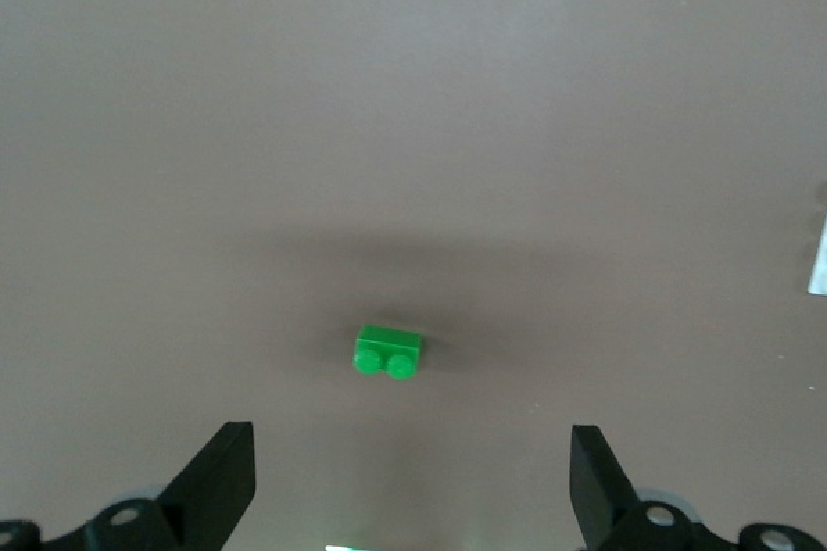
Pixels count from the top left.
Relative to my gripper, is the block at column 383, row 349 on the left or the right?
Left
What is the projected distance from the fingertips to the block at column 383, row 349 along the approach direction? A rough figure will do.
~36 centimeters
